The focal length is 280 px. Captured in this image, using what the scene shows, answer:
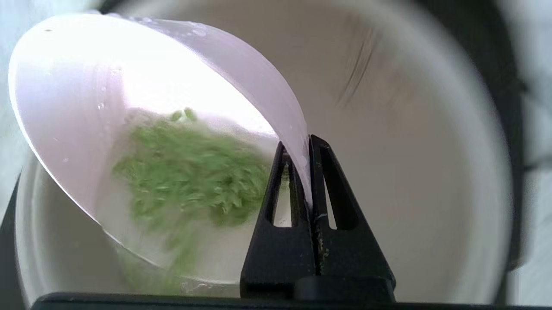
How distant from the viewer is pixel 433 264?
0.286m

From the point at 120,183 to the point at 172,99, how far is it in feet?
0.217

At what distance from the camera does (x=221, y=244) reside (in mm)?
184

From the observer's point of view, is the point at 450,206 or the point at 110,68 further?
the point at 450,206

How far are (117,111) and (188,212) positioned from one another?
0.249 feet

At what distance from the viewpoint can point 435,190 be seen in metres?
0.297

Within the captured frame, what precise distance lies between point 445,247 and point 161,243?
274mm

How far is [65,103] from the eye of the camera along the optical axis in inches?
5.84

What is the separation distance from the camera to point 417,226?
0.293 m

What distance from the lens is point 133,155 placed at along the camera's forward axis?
179 millimetres

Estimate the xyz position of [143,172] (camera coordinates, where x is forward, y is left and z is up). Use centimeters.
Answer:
(18.0, 8.6, -1.1)

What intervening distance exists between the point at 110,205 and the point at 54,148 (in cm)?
4.4

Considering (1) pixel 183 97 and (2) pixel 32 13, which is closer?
(1) pixel 183 97

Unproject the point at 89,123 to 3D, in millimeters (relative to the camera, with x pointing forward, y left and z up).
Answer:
(162, 109, 19)

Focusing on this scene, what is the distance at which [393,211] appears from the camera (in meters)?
0.293

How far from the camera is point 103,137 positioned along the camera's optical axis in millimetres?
169

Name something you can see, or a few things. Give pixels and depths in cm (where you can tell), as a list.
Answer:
- bowl (77, 99): 15.2 cm
- pot (409, 128)
